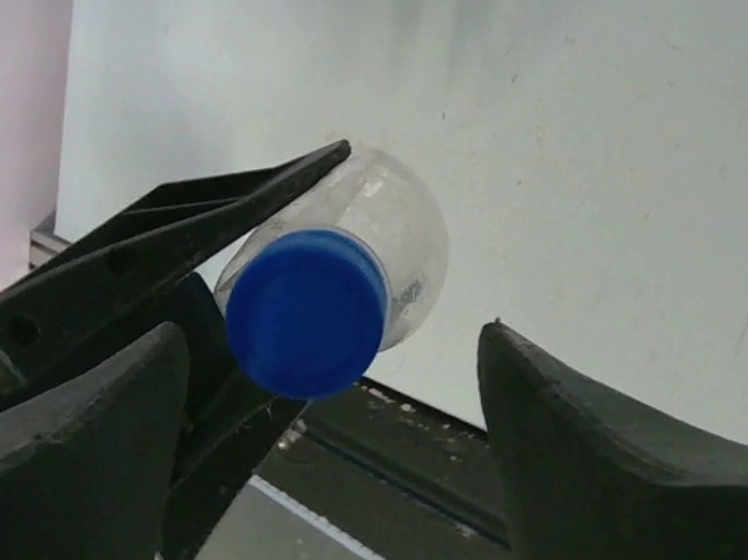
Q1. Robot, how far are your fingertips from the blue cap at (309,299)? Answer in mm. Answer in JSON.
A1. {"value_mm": 39}

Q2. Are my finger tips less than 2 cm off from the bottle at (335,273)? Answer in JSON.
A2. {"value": false}

